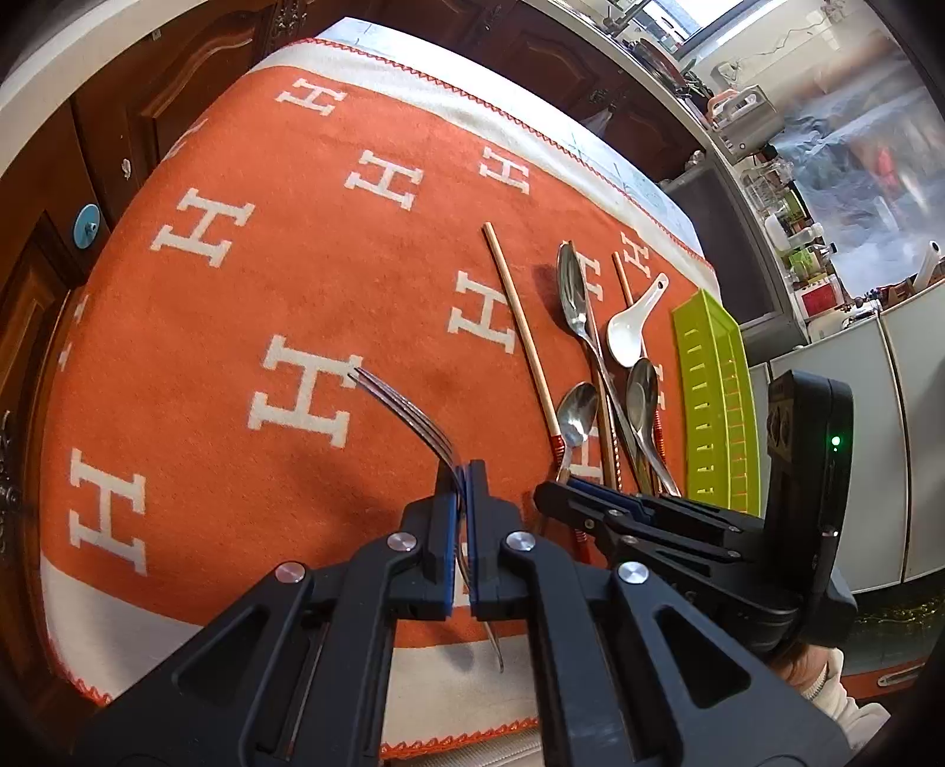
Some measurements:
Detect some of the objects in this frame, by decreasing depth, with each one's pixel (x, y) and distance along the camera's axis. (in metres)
- white ceramic spoon: [624, 329], 0.278 m
- metal spoon: [642, 384], 0.264 m
- green plastic basket: [723, 468], 0.253 m
- metal spoon: [572, 290], 0.244 m
- wooden chopstick: [609, 459], 0.231 m
- metal spoon: [576, 414], 0.227 m
- wooden chopstick: [545, 399], 0.218 m
- orange tablecloth: [207, 431], 0.127 m

